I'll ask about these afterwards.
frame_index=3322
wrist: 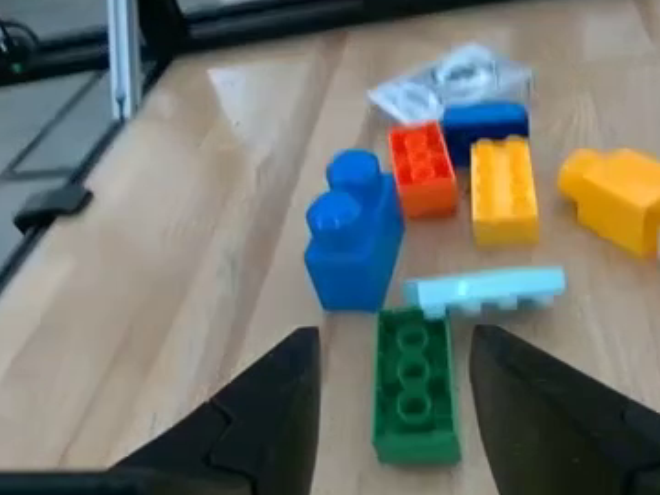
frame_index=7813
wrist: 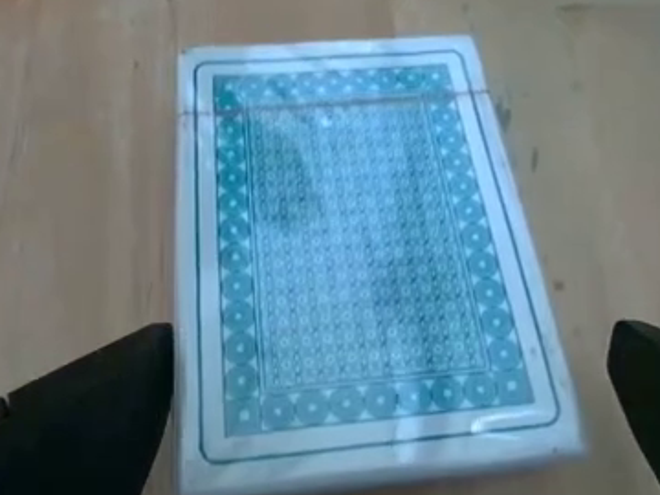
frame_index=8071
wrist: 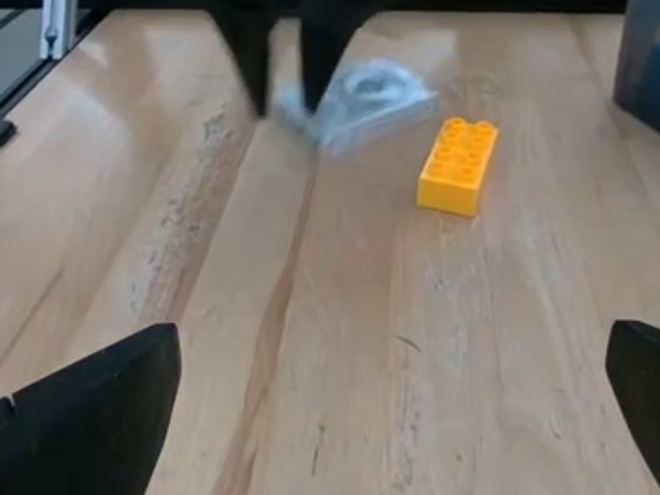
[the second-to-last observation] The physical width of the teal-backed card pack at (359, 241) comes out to 7 cm.
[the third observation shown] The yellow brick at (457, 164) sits 32 cm from the camera.
